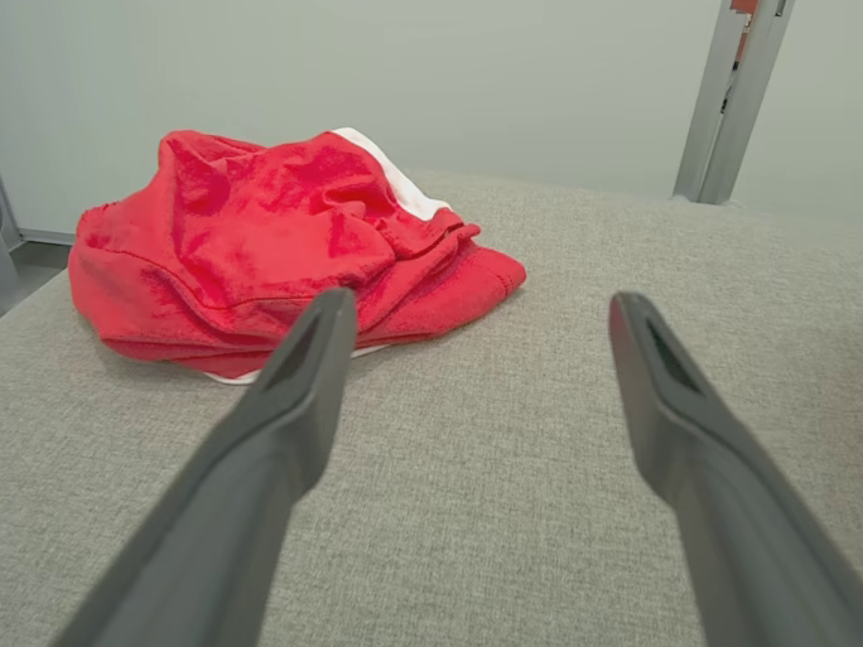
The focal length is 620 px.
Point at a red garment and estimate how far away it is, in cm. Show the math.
Pixel: (258, 226)
Edge pixels: (71, 253), (510, 257)
Size in the image = sqrt((510 - 71)^2 + (257 - 253)^2) = 439 px
Physical size ≈ 20.8 cm
Distance = focal length * physical size / size in the image = 620 * 20.8 / 439 = 29.4 cm
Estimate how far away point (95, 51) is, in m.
0.771
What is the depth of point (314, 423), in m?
0.083
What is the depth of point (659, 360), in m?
0.086
